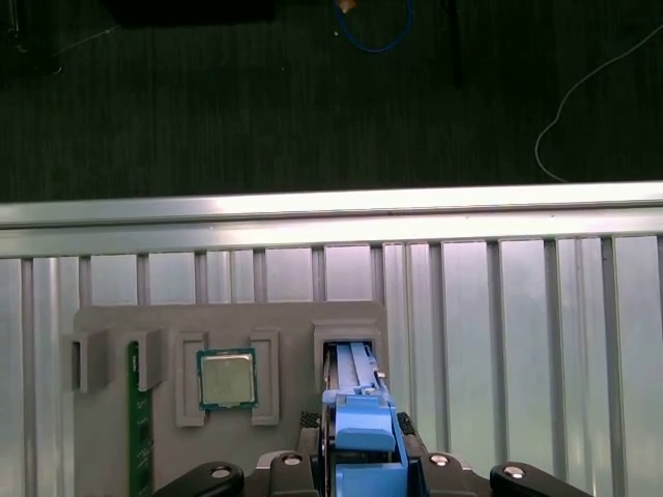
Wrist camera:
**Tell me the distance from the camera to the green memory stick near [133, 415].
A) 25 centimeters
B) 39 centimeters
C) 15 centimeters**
A)

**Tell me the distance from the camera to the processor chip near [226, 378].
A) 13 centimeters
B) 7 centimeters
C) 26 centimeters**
C)

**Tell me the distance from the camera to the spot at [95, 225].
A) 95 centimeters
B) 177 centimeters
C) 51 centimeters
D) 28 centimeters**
D)

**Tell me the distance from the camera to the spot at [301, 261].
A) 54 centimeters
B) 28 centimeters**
B)

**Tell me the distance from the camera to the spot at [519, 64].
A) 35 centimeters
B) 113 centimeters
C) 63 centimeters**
B)

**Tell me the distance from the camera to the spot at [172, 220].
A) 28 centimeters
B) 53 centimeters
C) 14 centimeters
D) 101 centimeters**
A)

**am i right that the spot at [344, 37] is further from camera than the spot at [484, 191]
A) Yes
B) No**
A)

